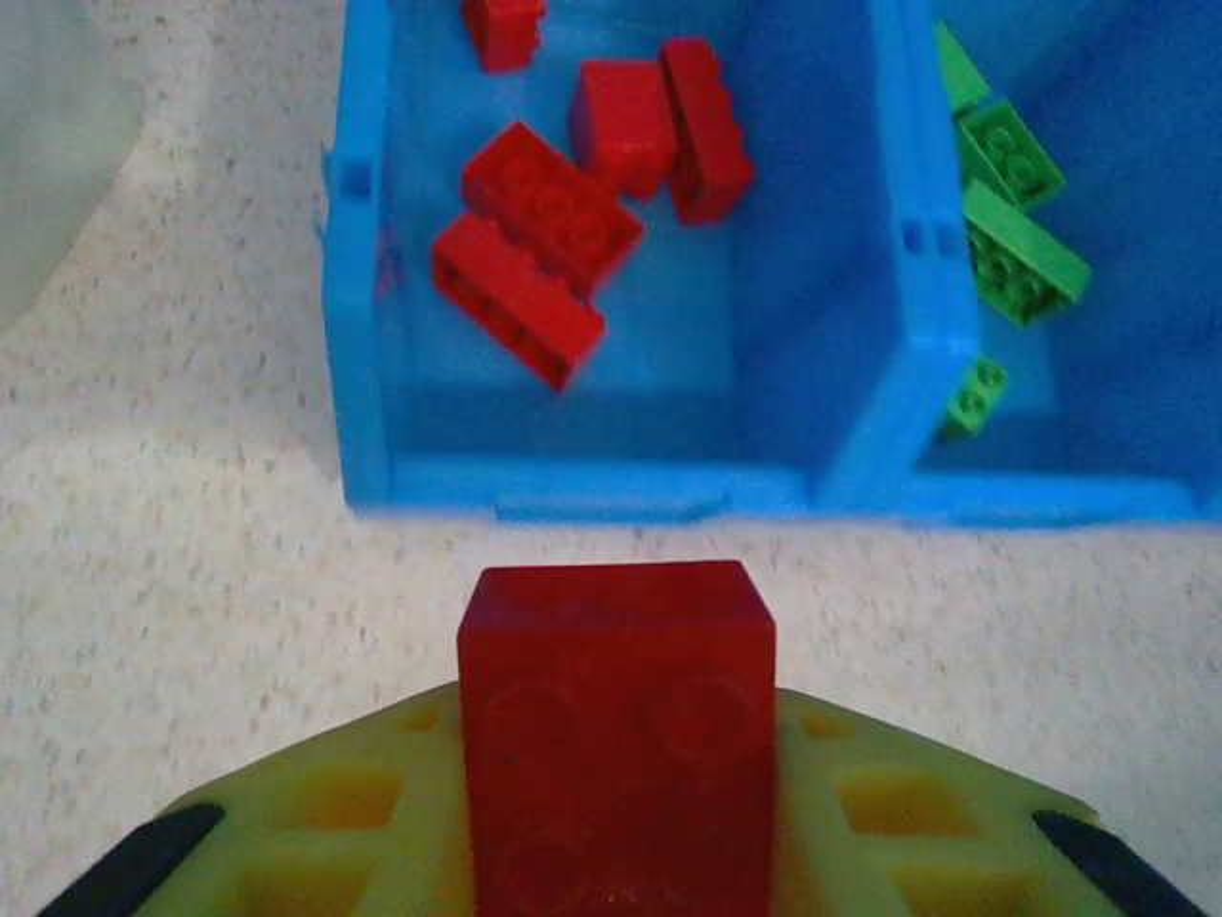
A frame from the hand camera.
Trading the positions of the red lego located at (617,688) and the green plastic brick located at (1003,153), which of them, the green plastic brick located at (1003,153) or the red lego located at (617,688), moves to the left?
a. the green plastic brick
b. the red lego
a
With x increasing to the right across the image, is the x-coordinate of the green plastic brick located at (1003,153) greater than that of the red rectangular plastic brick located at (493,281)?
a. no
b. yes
b
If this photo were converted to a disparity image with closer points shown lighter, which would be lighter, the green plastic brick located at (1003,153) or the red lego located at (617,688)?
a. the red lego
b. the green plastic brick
a
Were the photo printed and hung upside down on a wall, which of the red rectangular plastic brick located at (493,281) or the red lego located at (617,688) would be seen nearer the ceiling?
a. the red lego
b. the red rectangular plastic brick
a
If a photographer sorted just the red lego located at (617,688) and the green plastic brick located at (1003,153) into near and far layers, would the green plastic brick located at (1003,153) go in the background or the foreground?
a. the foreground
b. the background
b
